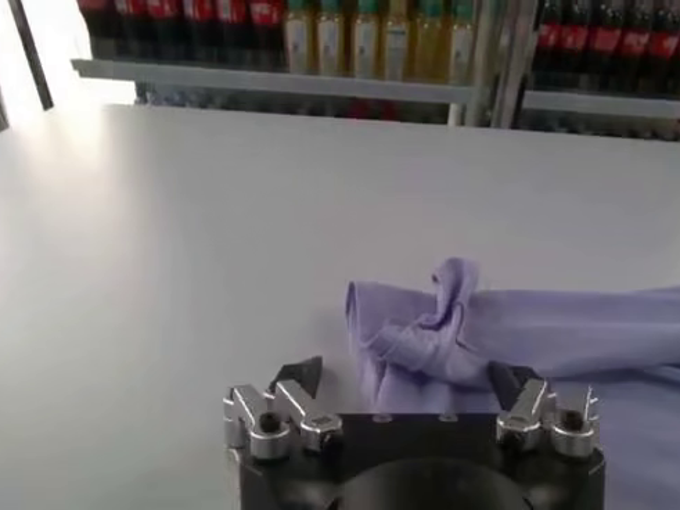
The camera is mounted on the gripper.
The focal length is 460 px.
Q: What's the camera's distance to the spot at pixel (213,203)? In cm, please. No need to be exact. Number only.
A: 38
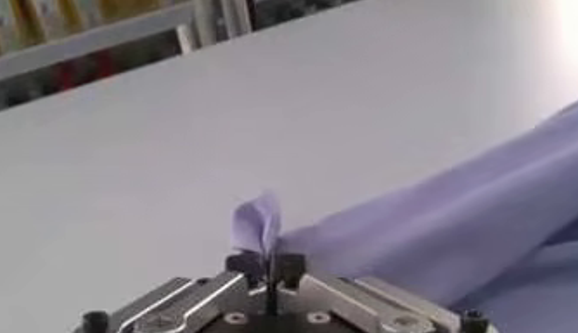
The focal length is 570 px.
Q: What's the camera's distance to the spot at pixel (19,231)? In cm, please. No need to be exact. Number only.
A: 32
